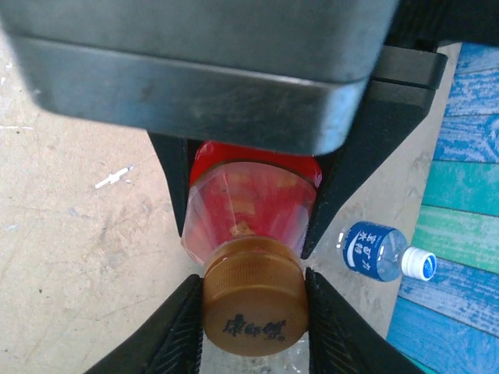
[request] If this photo were flipped vertically, which side of the bottle at (376,251) would the cap at (255,304) appear on, left or right?
[reply] left
[request] From the viewpoint of someone standing in front of the camera but facing away from the lens, on which side, left or right, does the bottle at (376,251) sit relative to the cap at (255,304)?
[reply] right
[request] The cap at (255,304) is bigger than the bottle at (376,251) in real life: true or false?
[reply] false
[request] Someone ordered these by distance from the lens, farthest first: the cap at (255,304), then the bottle at (376,251). Is that wrong or correct?
[reply] wrong
[request] Which word should not go in the gap of 'in real life, the cap at (255,304) is ___ than the bottle at (376,251)', smaller or bigger?
[reply] bigger
